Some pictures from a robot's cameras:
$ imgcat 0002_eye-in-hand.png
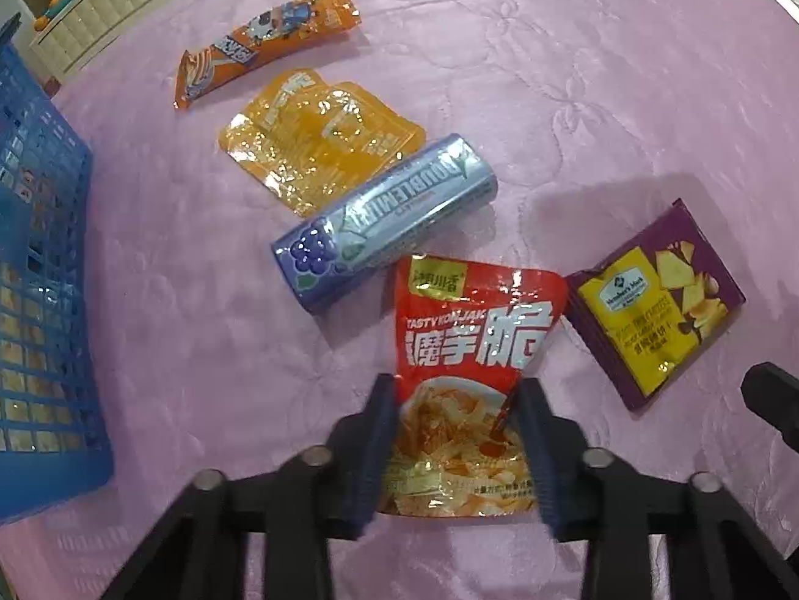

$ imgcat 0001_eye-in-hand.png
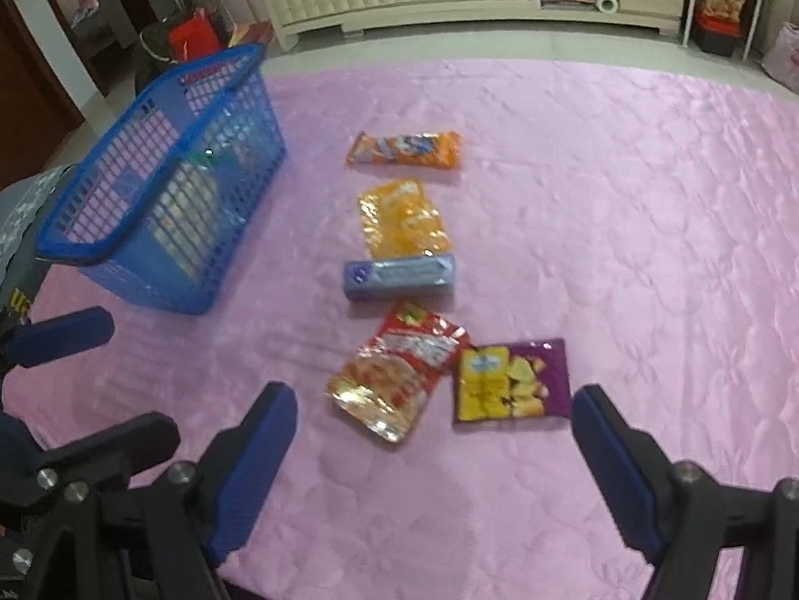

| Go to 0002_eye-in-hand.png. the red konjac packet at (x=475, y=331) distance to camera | 11.1 cm |
